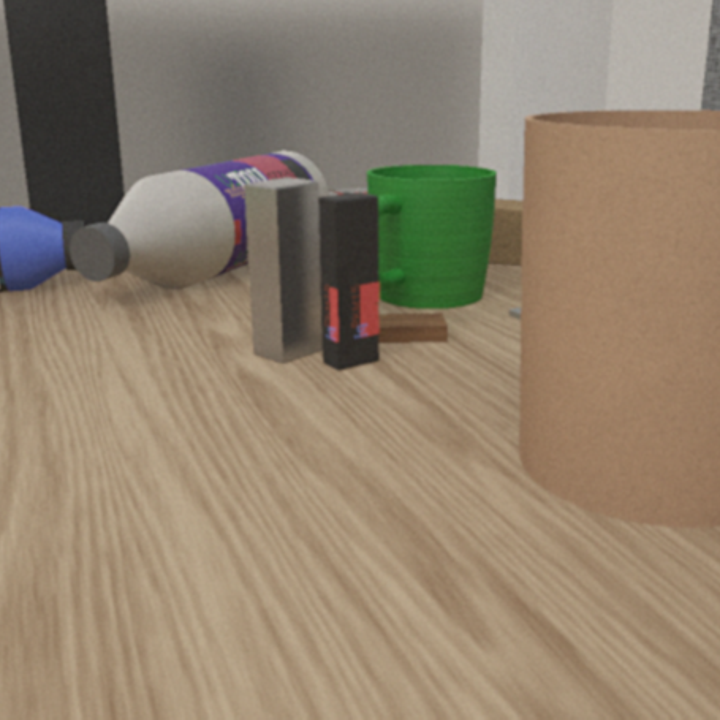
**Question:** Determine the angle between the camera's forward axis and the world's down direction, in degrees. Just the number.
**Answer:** 71

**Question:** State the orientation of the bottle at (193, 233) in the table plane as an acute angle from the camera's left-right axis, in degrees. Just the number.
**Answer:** 65

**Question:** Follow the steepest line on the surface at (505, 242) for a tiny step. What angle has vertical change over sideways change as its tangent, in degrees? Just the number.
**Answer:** 90

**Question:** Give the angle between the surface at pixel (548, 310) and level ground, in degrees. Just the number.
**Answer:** 88

